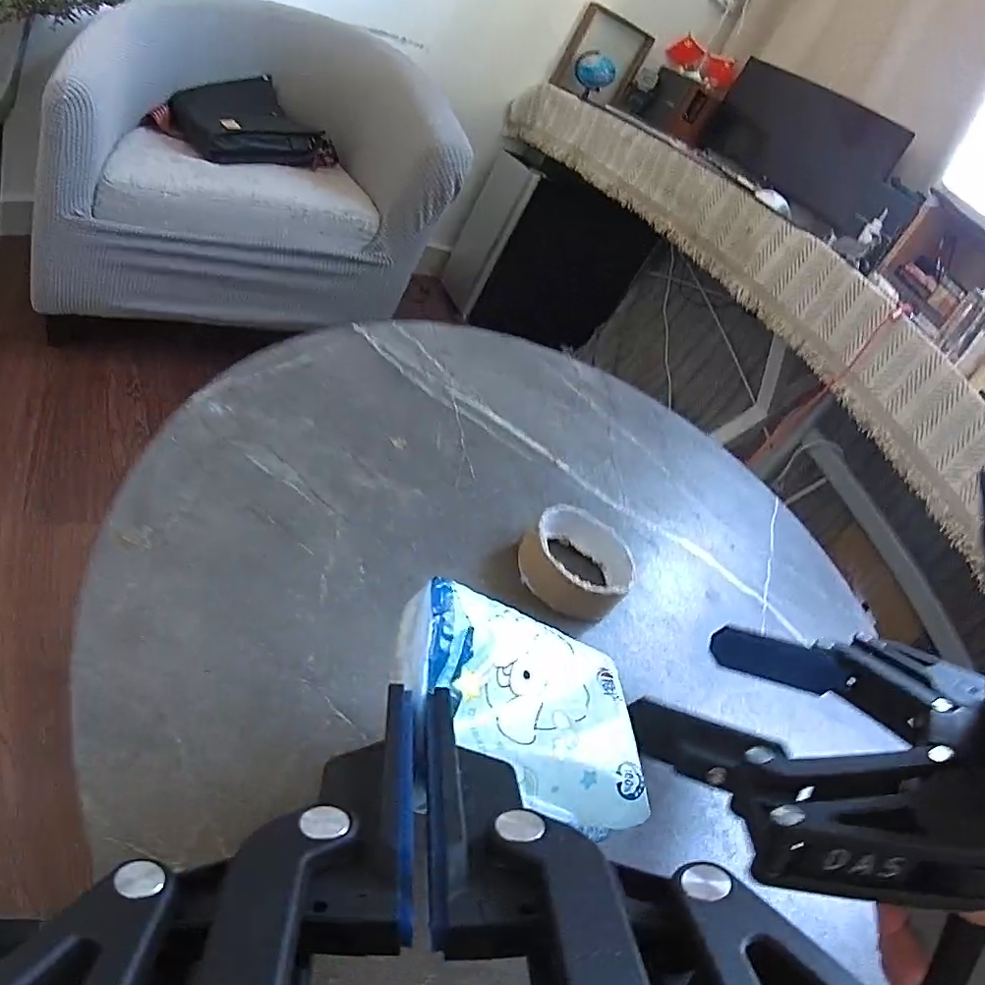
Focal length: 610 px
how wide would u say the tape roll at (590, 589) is It's about 4.7 centimeters across.
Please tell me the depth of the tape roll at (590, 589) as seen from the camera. Estimated at 23.2 centimeters.
